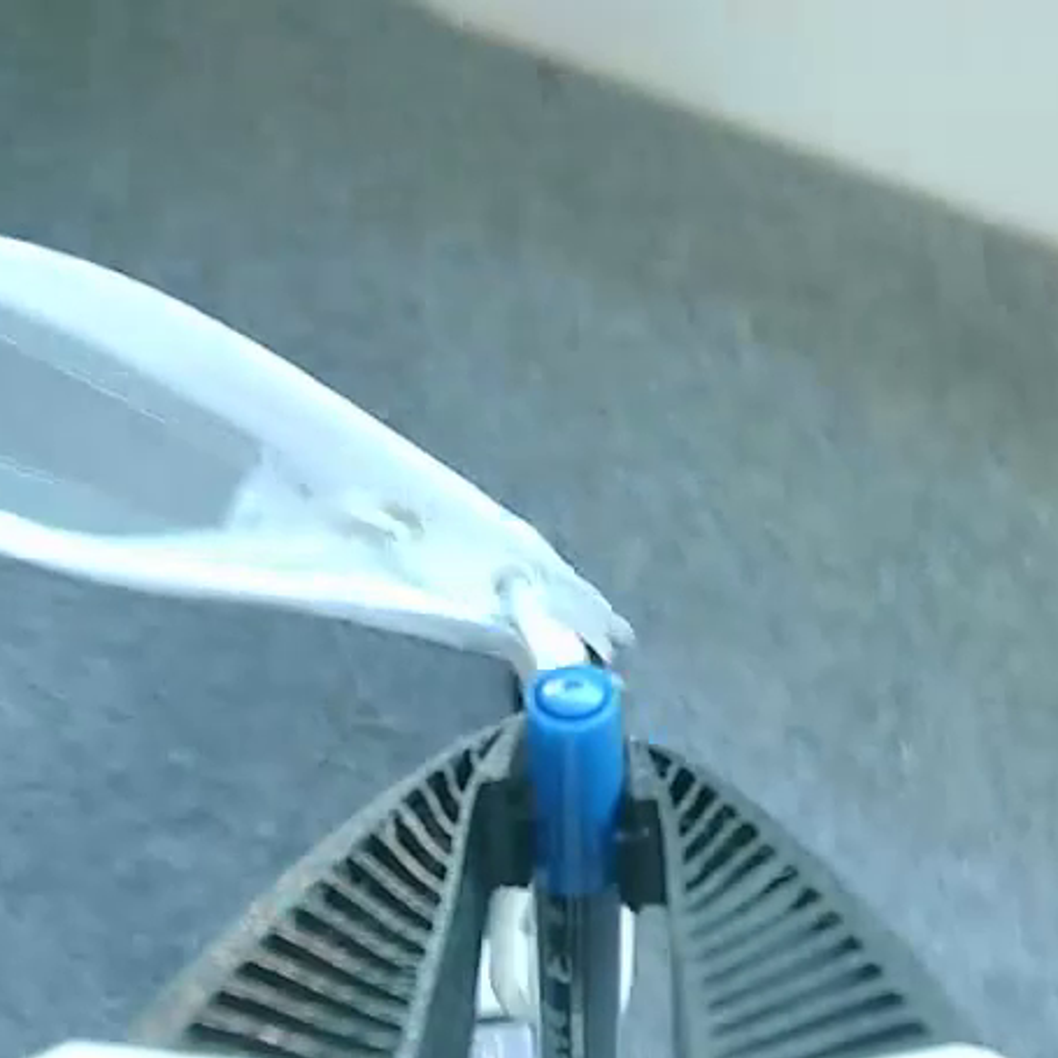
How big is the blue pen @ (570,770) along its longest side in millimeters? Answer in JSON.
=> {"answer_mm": 27}
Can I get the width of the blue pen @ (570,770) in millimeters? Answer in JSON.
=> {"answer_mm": 11}
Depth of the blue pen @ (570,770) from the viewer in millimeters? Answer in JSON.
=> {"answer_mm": 117}
